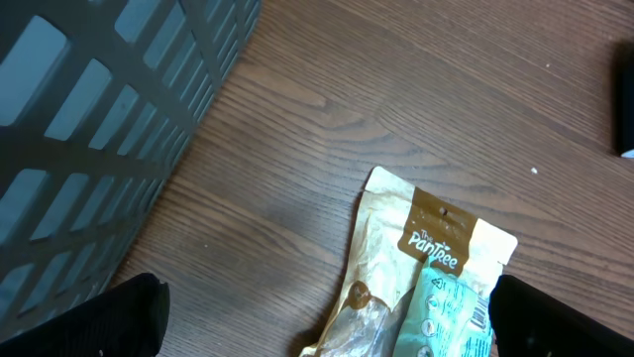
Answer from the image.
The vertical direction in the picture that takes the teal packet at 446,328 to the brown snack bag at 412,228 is up.
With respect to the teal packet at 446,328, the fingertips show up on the left side of the frame.
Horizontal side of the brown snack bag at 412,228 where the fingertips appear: left
